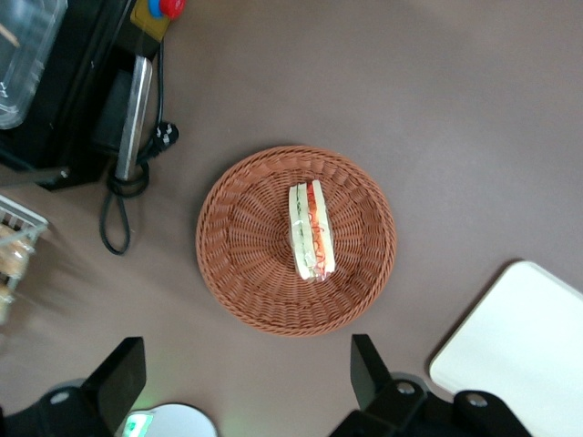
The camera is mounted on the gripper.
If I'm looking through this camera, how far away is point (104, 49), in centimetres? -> Somewhere near 39.8 centimetres.
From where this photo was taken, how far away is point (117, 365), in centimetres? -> Roughly 12.1 centimetres.
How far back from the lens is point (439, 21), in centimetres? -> Close to 50.0 centimetres.
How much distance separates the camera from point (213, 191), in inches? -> The depth is 19.8 inches.
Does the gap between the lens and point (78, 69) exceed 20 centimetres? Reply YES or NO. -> YES.
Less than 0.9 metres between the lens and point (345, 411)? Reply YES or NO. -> YES.
